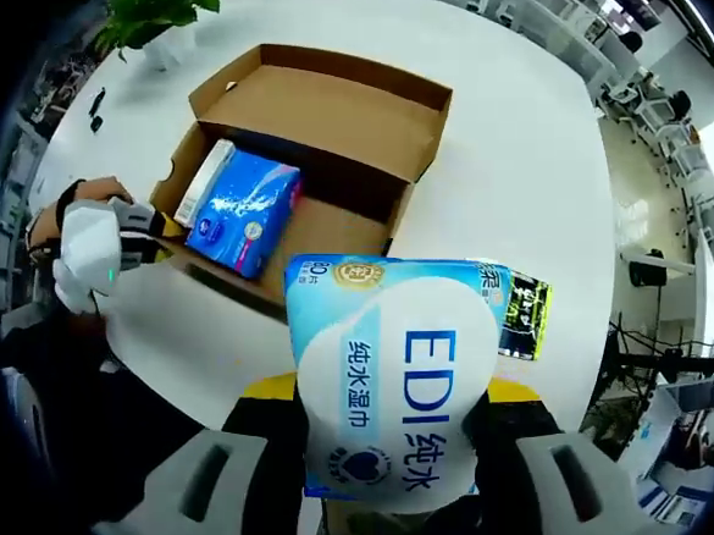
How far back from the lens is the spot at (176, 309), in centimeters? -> Approx. 31 centimeters.
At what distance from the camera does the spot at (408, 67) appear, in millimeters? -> Approx. 376 millimeters.
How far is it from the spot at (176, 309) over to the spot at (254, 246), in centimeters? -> Approx. 18 centimeters.
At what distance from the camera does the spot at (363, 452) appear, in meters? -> Approx. 0.08 meters.
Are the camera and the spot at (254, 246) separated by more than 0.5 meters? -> No.
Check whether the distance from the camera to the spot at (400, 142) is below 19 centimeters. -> No.
